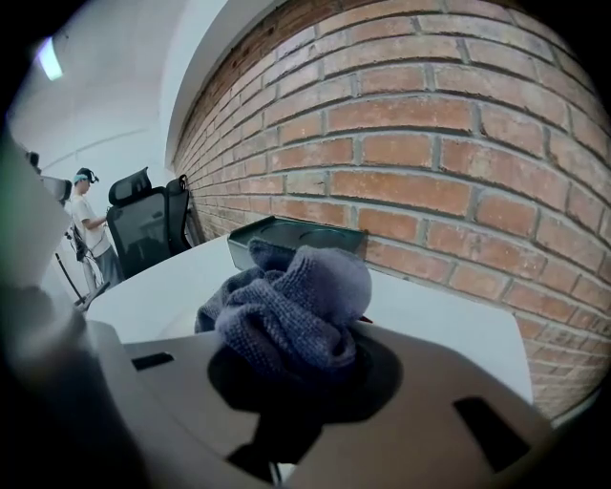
- From the camera, how far is the surface at (256, 162)?
- 37.6 cm.
- Out of the surface at (372, 132) and the surface at (400, 128), which one is the farther away?
- The surface at (372, 132).
- The surface at (415, 148) or the surface at (200, 134): which one is farther away from the camera?
- The surface at (200, 134).
- What's the 3D distance the surface at (200, 134) to the surface at (415, 148)?
- 101.1 cm.
